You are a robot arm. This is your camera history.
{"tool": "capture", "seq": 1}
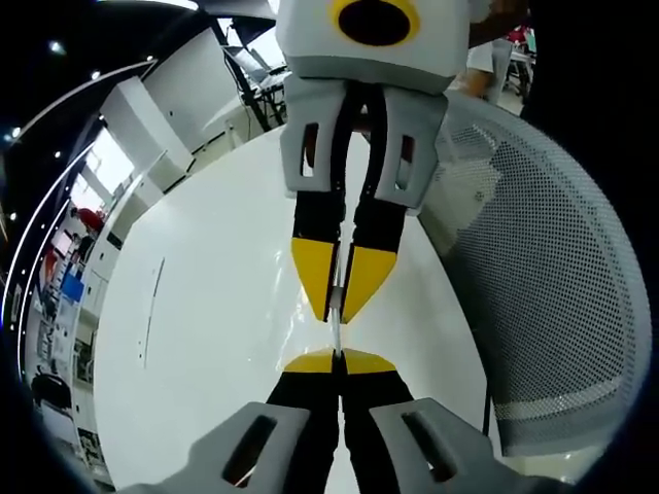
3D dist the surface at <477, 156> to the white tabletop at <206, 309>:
455 mm
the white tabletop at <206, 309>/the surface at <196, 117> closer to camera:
The white tabletop at <206, 309>
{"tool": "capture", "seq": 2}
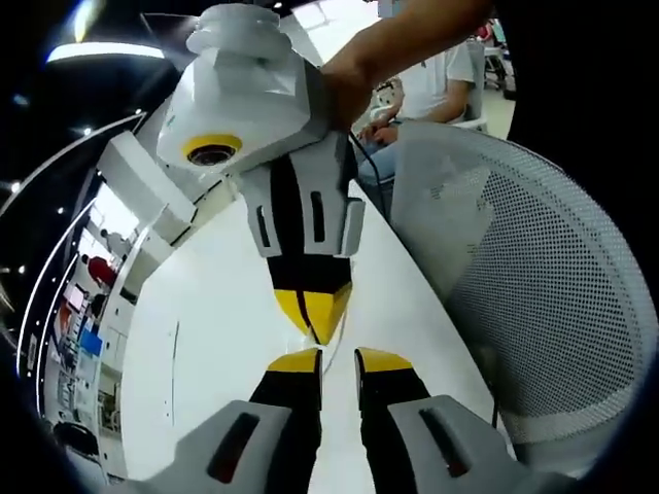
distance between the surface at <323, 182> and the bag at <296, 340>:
255 mm
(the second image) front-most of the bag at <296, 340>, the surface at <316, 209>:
The surface at <316, 209>
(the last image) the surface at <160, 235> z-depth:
3138 mm
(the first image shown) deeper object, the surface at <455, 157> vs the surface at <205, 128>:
The surface at <205, 128>
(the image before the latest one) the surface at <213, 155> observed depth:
3271 mm
